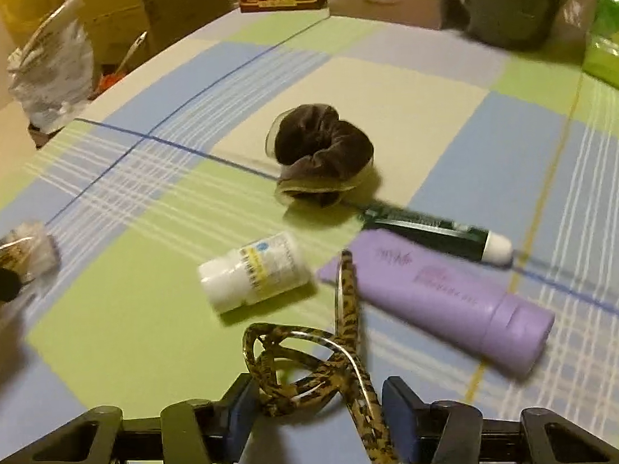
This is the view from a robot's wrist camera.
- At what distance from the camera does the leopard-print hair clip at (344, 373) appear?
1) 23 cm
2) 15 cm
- 2
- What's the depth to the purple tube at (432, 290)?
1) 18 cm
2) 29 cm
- 1
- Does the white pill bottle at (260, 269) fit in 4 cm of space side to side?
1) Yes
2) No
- 1
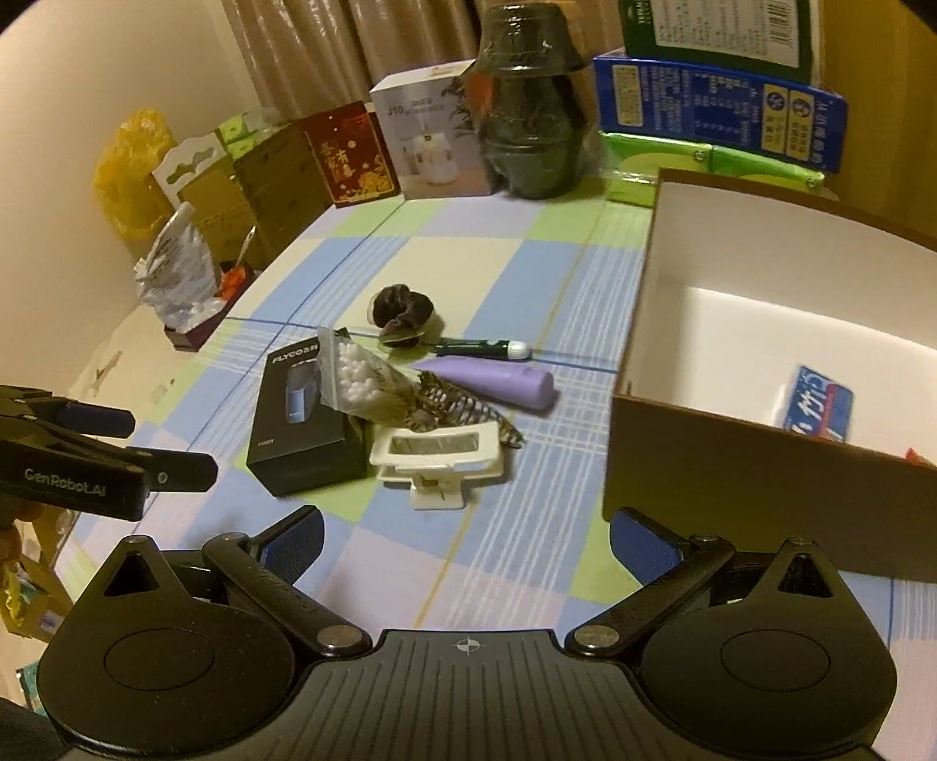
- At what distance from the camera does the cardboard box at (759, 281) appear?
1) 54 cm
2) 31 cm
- 2
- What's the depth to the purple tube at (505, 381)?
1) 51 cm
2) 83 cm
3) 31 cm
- 3
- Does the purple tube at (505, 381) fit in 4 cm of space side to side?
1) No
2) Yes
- 2
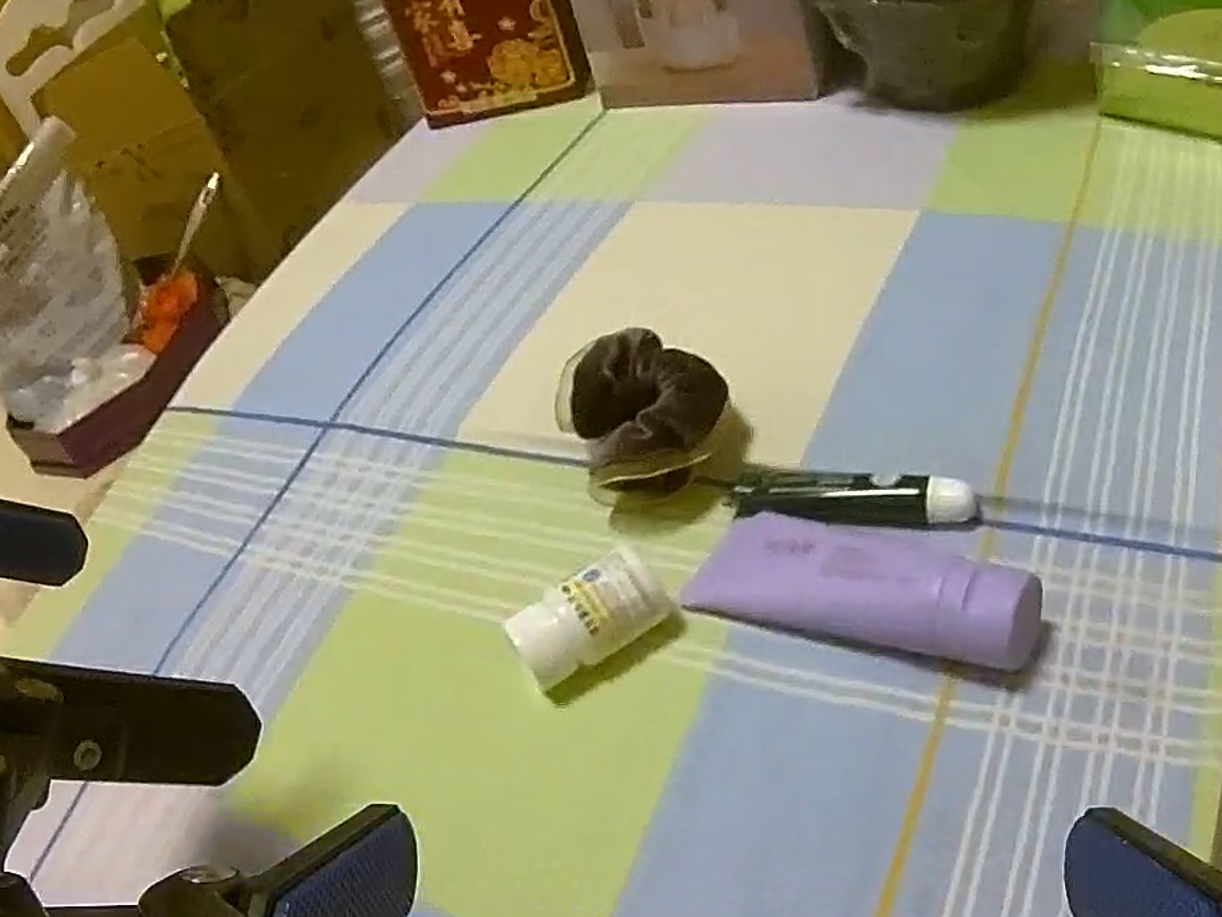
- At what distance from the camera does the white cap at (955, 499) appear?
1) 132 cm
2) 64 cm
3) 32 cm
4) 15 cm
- 3
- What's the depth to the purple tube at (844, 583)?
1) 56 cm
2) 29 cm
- 2
